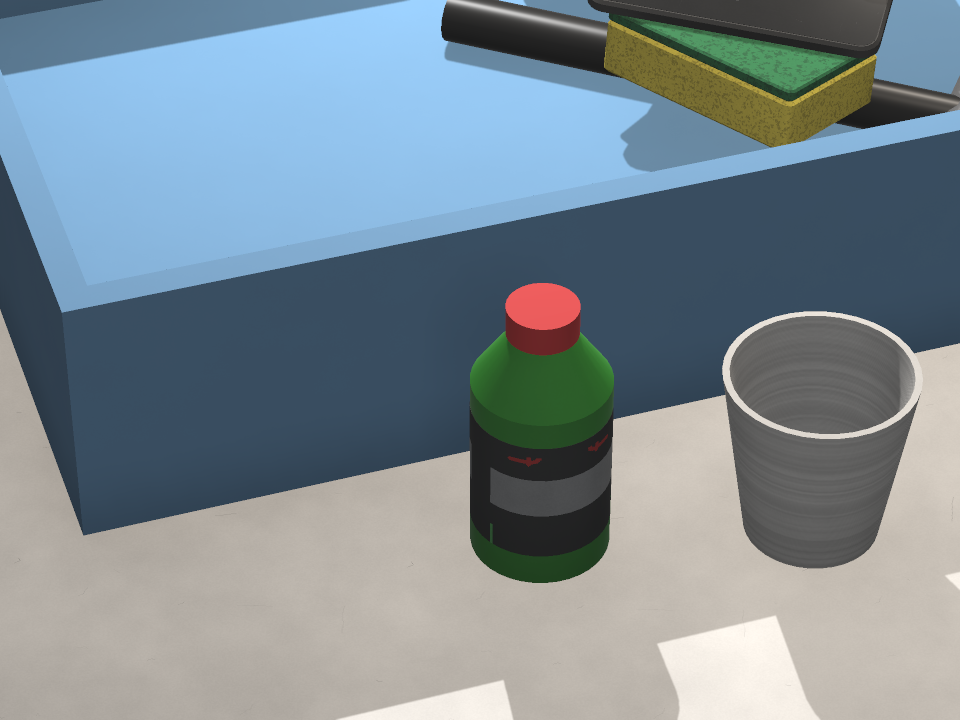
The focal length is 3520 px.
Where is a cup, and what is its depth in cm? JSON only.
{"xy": [819, 392], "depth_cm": 148.2}
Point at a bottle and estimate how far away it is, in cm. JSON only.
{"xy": [541, 442], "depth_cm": 140.8}
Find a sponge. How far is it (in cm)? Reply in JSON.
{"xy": [740, 78], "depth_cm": 163.3}
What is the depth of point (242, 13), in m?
1.777
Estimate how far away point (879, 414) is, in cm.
147.0
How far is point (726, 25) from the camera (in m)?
1.653
